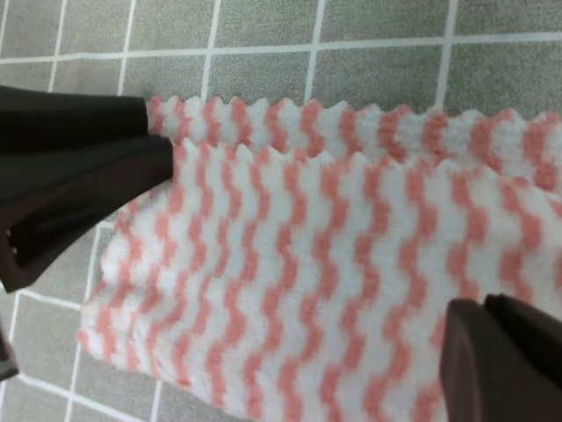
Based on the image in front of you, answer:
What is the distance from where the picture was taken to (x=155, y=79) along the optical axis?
0.234 m

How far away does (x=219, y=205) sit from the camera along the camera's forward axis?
0.601 feet

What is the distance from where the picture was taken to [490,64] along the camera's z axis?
16.6 cm

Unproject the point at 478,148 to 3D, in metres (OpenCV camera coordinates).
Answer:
(0.063, -0.024, 0.164)

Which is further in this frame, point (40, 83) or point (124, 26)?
point (40, 83)

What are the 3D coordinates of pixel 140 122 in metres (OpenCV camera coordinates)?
(-0.053, -0.041, 0.215)

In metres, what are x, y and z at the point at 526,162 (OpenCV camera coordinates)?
(0.074, -0.019, 0.157)

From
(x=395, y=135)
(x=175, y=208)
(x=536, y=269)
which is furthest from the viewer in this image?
(x=175, y=208)

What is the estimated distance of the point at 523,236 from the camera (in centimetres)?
13.1

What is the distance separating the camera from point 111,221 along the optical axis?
9.42 inches

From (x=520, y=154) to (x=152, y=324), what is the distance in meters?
0.135

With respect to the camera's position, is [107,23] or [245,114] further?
[107,23]

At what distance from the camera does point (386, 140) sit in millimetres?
179

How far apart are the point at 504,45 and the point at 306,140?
0.229ft

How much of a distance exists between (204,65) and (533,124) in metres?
0.128

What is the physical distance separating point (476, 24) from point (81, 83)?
0.585ft

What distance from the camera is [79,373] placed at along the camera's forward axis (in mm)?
240

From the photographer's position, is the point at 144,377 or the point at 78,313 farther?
the point at 78,313

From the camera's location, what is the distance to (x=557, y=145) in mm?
154

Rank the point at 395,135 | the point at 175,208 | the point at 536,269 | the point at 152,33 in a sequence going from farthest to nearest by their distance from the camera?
the point at 152,33, the point at 175,208, the point at 395,135, the point at 536,269

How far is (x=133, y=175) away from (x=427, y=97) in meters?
0.103

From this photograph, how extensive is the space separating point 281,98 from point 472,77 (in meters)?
0.068

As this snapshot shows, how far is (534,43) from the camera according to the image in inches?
6.31
